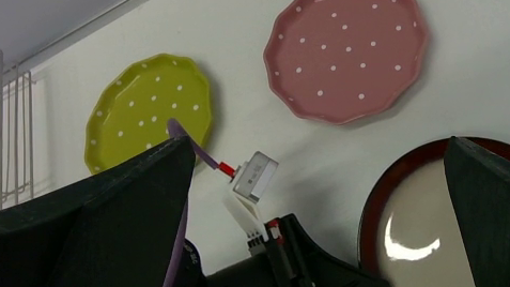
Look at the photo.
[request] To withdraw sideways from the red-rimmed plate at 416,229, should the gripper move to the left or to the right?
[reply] left
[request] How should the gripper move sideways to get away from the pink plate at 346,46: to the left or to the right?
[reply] left
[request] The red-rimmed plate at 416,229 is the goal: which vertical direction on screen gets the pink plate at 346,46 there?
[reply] down
